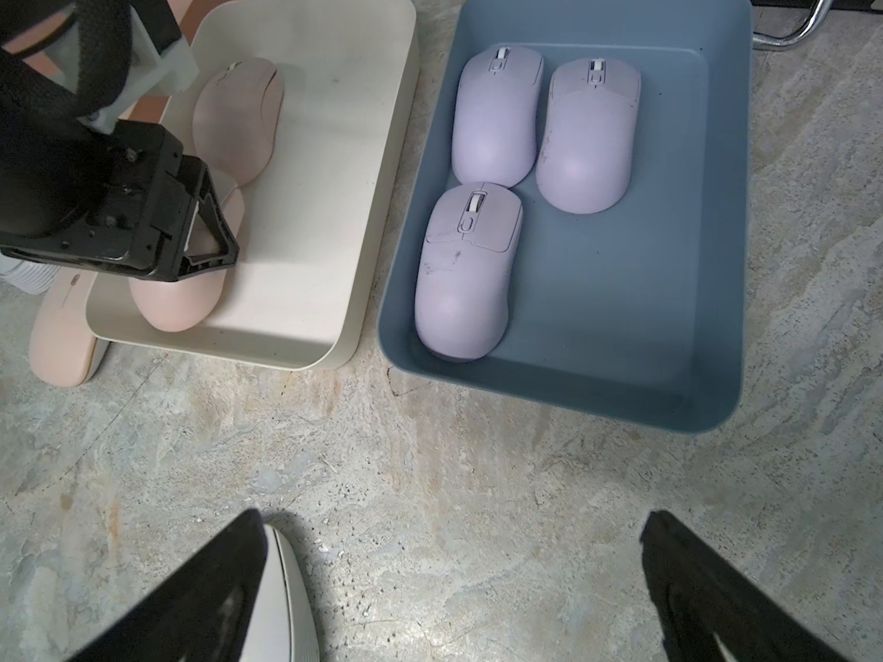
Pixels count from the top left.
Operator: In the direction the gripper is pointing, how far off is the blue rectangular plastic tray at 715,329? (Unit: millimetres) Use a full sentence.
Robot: The forward distance from the fingertips along the approach axis to the blue rectangular plastic tray at 715,329 is 129 millimeters.
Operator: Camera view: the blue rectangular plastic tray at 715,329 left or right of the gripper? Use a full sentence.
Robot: To center on the blue rectangular plastic tray at 715,329, the arm must translate right.
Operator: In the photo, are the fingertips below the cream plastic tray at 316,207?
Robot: Yes.
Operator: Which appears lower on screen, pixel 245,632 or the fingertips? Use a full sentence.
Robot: Pixel 245,632 is lower in the image.
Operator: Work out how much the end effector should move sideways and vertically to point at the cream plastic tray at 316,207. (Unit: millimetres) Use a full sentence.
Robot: The alignment correction needed for the cream plastic tray at 316,207 in the gripper's frame is 103 millimeters to the left and 20 millimeters up.
